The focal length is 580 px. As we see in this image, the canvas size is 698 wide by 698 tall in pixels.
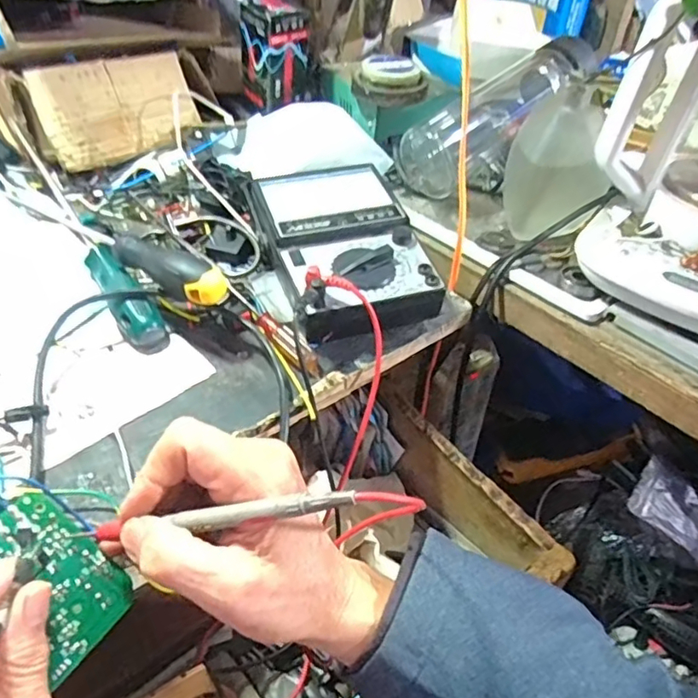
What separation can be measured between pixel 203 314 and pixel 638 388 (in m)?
0.326

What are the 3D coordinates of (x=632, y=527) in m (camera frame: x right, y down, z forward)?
(0.319, 0.200, 0.656)

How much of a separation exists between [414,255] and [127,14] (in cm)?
47.3

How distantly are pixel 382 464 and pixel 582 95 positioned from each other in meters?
0.346

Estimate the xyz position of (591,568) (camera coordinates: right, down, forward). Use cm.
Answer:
(27.0, 24.5, 65.1)

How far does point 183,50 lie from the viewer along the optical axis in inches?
22.38

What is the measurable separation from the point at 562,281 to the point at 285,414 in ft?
0.816

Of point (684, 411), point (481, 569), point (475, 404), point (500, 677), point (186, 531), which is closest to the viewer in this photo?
point (186, 531)

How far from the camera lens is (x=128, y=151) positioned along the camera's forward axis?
54.0cm

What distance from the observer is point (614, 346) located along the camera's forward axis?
1.413ft

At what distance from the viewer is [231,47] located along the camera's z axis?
650 mm

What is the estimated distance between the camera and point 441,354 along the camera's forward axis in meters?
0.531

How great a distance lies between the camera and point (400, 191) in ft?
1.899

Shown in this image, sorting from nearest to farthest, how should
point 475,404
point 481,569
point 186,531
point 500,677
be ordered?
point 186,531
point 500,677
point 481,569
point 475,404

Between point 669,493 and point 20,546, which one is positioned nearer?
point 20,546

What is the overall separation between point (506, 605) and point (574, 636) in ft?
0.130

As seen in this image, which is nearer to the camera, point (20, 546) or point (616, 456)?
point (20, 546)

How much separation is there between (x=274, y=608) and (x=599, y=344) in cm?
30.5

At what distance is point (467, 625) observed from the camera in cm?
29.6

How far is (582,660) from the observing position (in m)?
0.304

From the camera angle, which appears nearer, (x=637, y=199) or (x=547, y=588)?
(x=547, y=588)

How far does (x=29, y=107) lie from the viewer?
0.512 meters

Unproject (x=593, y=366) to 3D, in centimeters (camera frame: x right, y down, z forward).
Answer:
(18.6, 1.3, 44.4)
